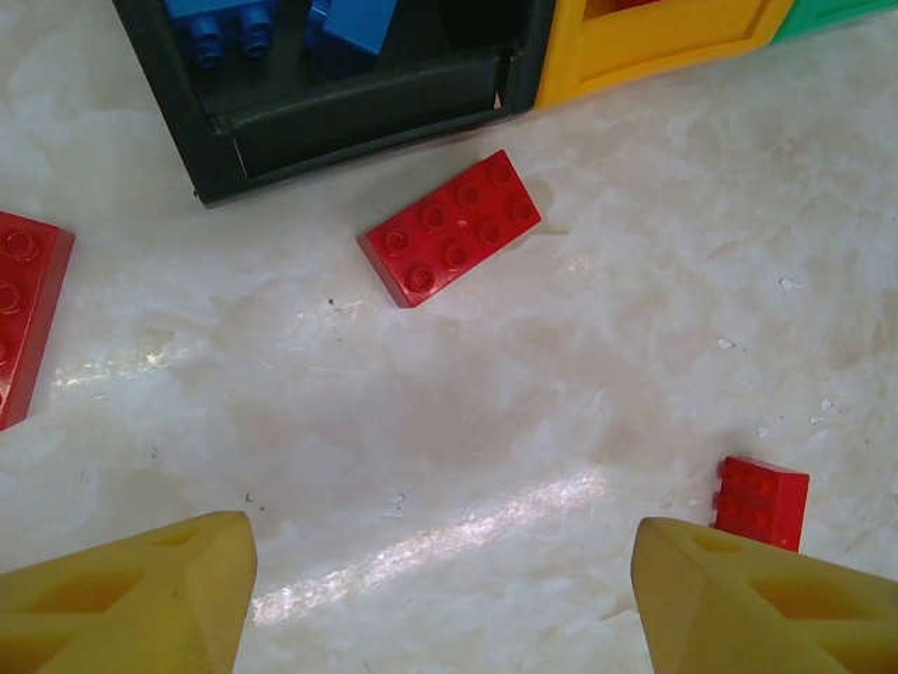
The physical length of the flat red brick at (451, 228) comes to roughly 6.6 cm.
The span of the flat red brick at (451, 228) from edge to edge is 3.2 cm.
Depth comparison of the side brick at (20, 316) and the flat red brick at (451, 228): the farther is the flat red brick.
